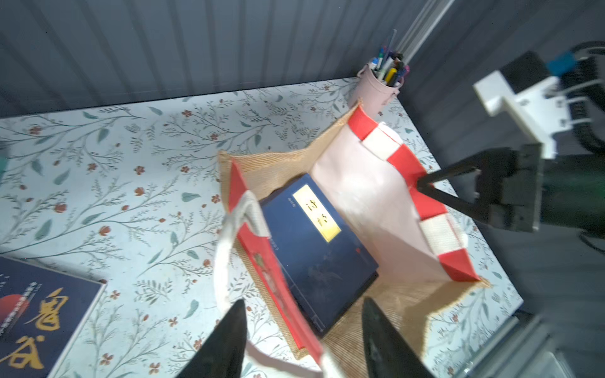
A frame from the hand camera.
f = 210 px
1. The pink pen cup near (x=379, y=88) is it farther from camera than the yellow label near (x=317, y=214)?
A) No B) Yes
B)
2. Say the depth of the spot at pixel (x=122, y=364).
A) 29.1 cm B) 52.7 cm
A)
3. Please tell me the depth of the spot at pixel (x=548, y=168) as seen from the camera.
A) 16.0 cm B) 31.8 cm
A)
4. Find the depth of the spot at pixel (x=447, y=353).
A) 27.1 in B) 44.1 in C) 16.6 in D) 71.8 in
C)
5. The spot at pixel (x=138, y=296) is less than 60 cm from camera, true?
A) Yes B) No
A)
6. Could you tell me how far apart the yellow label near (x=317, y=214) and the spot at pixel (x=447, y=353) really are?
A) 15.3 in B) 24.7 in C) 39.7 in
A)
